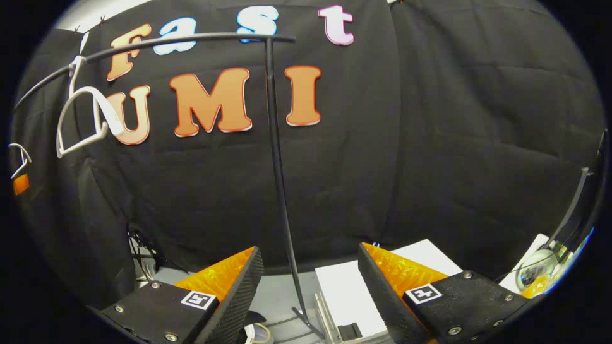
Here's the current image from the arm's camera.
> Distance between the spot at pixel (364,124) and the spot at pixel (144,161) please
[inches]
Approx. 48.8 inches.
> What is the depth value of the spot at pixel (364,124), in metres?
Approx. 1.091 metres.
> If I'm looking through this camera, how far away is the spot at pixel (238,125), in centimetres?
Approx. 88.3 centimetres.
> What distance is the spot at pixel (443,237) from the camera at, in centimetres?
Approx. 107.4 centimetres.
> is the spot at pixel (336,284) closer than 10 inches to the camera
No.
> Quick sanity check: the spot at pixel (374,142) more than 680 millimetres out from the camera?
Yes.
